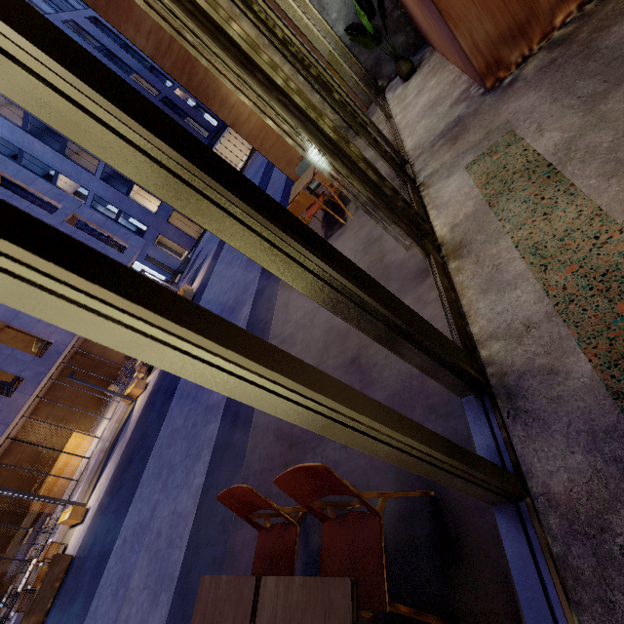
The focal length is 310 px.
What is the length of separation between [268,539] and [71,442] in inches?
840

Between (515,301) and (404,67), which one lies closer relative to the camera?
(515,301)

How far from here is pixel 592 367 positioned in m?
1.62

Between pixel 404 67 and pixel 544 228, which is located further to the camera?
pixel 404 67

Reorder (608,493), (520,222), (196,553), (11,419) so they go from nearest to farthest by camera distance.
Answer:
(608,493) → (520,222) → (196,553) → (11,419)

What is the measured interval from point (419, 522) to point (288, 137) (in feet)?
8.72

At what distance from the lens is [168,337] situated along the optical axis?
72cm

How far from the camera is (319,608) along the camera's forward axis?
1290mm

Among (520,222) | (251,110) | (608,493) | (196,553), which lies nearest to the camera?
(608,493)

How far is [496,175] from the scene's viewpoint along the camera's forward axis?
287cm

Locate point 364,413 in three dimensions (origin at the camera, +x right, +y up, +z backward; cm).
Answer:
(17, -33, -100)

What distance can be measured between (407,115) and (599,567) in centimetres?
589

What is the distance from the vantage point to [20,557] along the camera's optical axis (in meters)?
12.8

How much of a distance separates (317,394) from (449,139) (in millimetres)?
4077

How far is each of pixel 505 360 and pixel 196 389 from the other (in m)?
7.71

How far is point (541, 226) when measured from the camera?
225cm

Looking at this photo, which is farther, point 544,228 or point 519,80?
point 519,80

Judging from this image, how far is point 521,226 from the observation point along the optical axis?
2.39m

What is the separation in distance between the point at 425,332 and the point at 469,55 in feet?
11.6

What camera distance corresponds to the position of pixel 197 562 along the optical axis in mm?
4238

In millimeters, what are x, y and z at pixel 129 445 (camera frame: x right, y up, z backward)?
(-6514, -4742, -11117)

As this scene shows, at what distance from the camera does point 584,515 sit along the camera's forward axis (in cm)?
138

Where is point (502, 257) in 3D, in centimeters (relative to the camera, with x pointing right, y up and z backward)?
(145, 41, -238)
